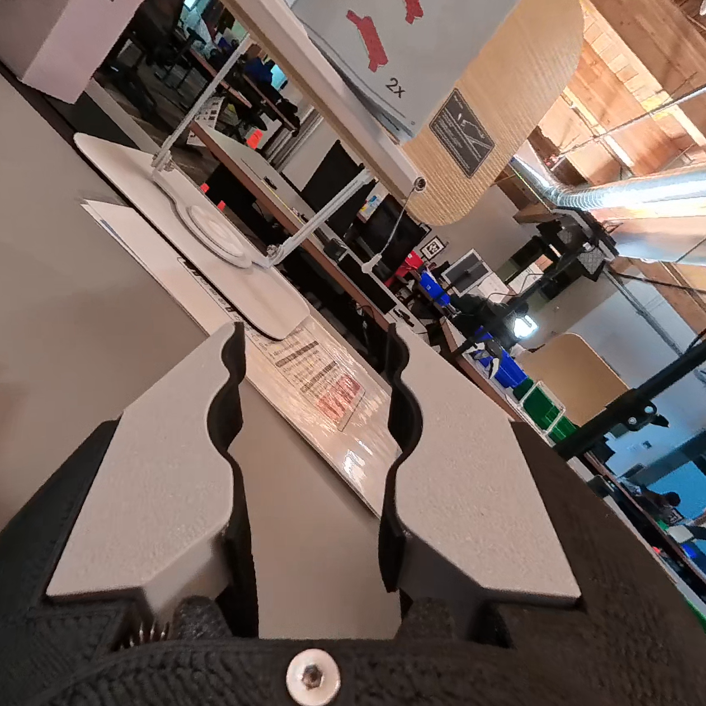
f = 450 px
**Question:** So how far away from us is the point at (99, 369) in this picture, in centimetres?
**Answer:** Approximately 18.9 cm.

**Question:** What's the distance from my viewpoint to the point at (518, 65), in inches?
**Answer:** Estimated at 17.0 in.

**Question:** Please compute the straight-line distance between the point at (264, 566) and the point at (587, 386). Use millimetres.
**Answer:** About 1785 mm apart.

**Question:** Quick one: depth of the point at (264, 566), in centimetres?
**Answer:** Looks like 18.4 cm.

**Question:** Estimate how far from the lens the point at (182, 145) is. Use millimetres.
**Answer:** The point at (182, 145) sits about 3969 mm away.

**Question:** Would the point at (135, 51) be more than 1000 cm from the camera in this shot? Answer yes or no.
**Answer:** no

